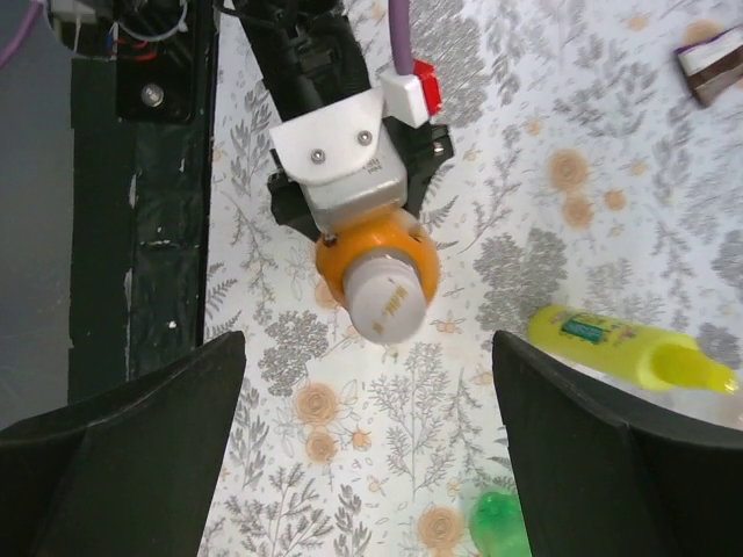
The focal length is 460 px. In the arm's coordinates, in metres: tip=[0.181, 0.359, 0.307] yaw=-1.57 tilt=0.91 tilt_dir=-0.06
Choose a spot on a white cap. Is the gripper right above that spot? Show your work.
White cap: pixel (386, 296)
Going straight down, the gripper lands at: (363, 335)
Offset right in the picture ≈ 0.008 m
Offset up in the picture ≈ 0.015 m
Picture right, in the arm's axes = (cos(yaw), sin(yaw)) = (cos(-1.57), sin(-1.57)) = (0.001, -1.000)
Picture up, in the arm's axes = (-sin(yaw), cos(yaw)) = (1.000, 0.001)
Move = offset right × picture right + offset up × picture up = 0.008 × (0.001, -1.000) + 0.015 × (1.000, 0.001) = (0.015, -0.008) m
Goal = tip + move = (0.181, 0.359) + (0.015, -0.008) = (0.196, 0.351) m
Distance to move = √(0.015² + (-0.008)²) = 0.017 m
Lined up (within 0.02 m)? 0.017 < 0.02, so yes
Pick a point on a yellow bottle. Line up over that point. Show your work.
Yellow bottle: pixel (654, 359)
Going straight down, the gripper lands at: (363, 335)
Offset right in the picture ≈ 0.177 m
Offset up in the picture ≈ -0.022 m
Picture right, in the arm's axes = (cos(yaw), sin(yaw)) = (cos(-1.57), sin(-1.57)) = (0.001, -1.000)
Picture up, in the arm's axes = (-sin(yaw), cos(yaw)) = (1.000, 0.001)
Move = offset right × picture right + offset up × picture up = 0.177 × (0.001, -1.000) + (-0.022) × (1.000, 0.001) = (-0.022, -0.177) m
Goal = tip + move = (0.181, 0.359) + (-0.022, -0.177) = (0.159, 0.182) m
Distance to move = √((-0.022)² + (-0.177)²) = 0.178 m
Lined up to begin with (within 0.02 m)? 0.178 ≥ 0.02, so no
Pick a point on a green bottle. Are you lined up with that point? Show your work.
Green bottle: pixel (496, 519)
Going straight down, the gripper lands at: (363, 335)
Offset right in the picture ≈ 0.128 m
Offset up in the picture ≈ -0.182 m
Picture right, in the arm's axes = (cos(yaw), sin(yaw)) = (cos(-1.57), sin(-1.57)) = (0.001, -1.000)
Picture up, in the arm's axes = (-sin(yaw), cos(yaw)) = (1.000, 0.001)
Move = offset right × picture right + offset up × picture up = 0.128 × (0.001, -1.000) + (-0.182) × (1.000, 0.001) = (-0.182, -0.128) m
Goal = tip + move = (0.181, 0.359) + (-0.182, -0.128) = (-0.001, 0.231) m
Distance to move = √((-0.182)² + (-0.128)²) = 0.223 m
Lined up (within 0.02 m)? 0.223 ≥ 0.02, so no
